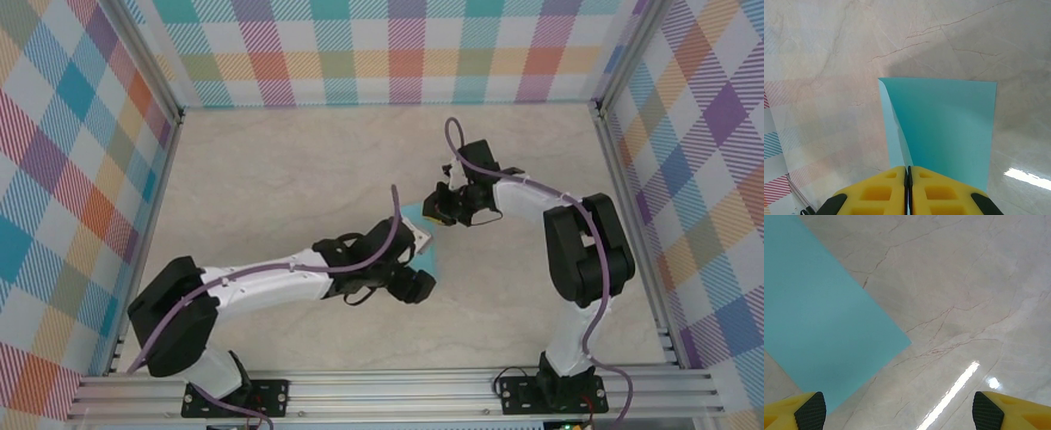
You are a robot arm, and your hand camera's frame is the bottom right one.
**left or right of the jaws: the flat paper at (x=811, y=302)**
Left.

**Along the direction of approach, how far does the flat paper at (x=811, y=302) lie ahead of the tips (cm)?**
Roughly 10.3 cm.

